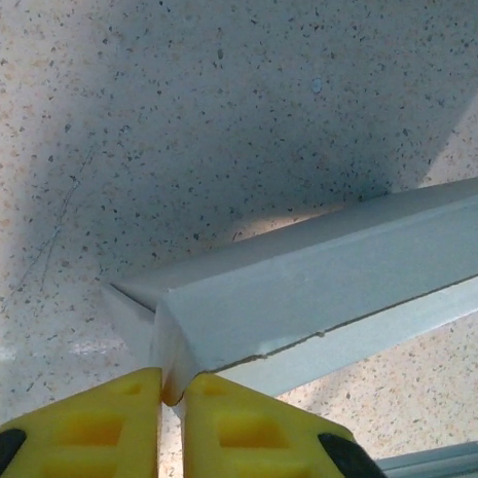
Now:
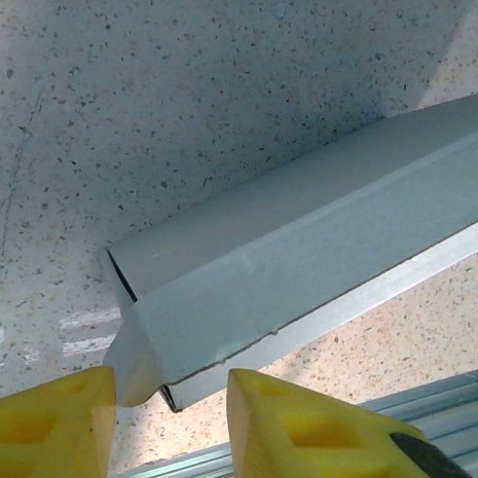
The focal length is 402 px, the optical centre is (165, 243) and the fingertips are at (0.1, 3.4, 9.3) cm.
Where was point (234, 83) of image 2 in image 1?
[270, 149]
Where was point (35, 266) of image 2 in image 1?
[69, 303]
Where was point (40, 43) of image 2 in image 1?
[97, 103]
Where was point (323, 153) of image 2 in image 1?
[349, 211]
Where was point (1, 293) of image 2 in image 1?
[35, 325]
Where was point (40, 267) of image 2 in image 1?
[74, 304]
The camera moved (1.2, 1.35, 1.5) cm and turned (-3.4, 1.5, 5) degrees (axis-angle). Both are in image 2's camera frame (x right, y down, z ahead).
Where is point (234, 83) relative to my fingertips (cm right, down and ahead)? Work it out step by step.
Same point in image 1: (270, 149)
Lens distortion: small
Corrected for the turn = (270, 149) rotated by (3.4, -1.5, -5) degrees = (251, 116)
Disparity in y = 116 - 83 = 33 px
Pixels from centre = 116 - 243 = -127 px
Depth = (focal length × move down - pixels from centre × move ahead) / disparity = (402 × 1.35 - (-127) × 1.5) / 33 = (542.7 - (-190.5)) / 33 = 733.2 / 33 = 22.2 cm
Right of the camera = (x - centre x) × depth / focal length = (234 - 165) × 22.2 / 402 = 3.8 cm
Down from the camera = (y - centre y) × depth / focal length = (83 - 243) × 22.2 / 402 = -8.8 cm
From the fingertips = (right, down, depth) - fingertips = (3.8, -8.8, 22.2) - (0.1, 3.4, 9.3) = (3.7, -12.2, 12.9) cm
Between the fingers? no
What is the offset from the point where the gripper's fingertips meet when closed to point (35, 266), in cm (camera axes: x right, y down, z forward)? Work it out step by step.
Same point in image 1: (69, 303)
Lens distortion: small
Corrected for the turn = (69, 303) rotated by (3.4, -1.5, -5) degrees = (63, 288)
Disparity in x = 63 - 35 = 28 px
Pixels from centre = 63 - 165 = -102 px
Depth = (focal length × move right - pixels from centre × move ahead) / disparity = (402 × 1.2 - (-102) × 1.5) / 28 = (482.4 - (-153)) / 28 = 635.4 / 28 = 22.7 cm
Right of the camera = (x - centre x) × depth / focal length = (35 - 165) × 22.7 / 402 = -7.3 cm
Down from the camera = (y - centre y) × depth / focal length = (266 - 243) × 22.7 / 402 = 1.3 cm
From the fingertips = (right, down, depth) - fingertips = (-7.3, 1.3, 22.7) - (0.1, 3.4, 9.3) = (-7.4, -2.1, 13.4) cm
Between the fingers? no
